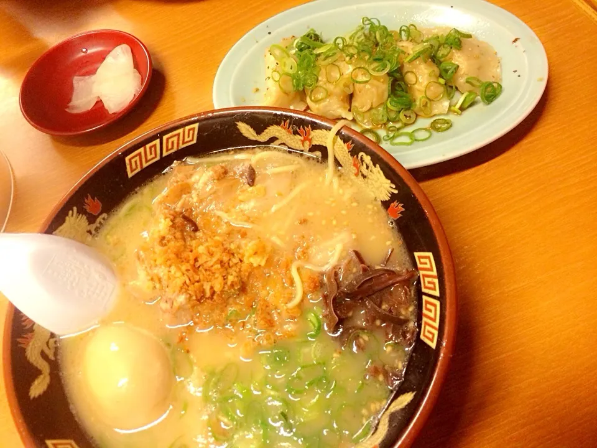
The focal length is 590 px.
Can you see whether the soft-boiled egg half at <128, 376> or the bowl rim at <109, 118> is farther from the camera?
A) the bowl rim B) the soft-boiled egg half
Answer: A
Depth estimate for the surface at <323, 0>, please.
A) 42.0 centimetres B) 28.7 centimetres C) 61.4 centimetres
Answer: A
How far away from the viewer does the surface at <587, 74> sit?
A) 75.3 centimetres B) 35.1 centimetres
Answer: B
Estimate depth: the surface at <57, 119>.
A) 6.7 centimetres B) 12.0 centimetres C) 38.9 centimetres D) 21.6 centimetres
Answer: C
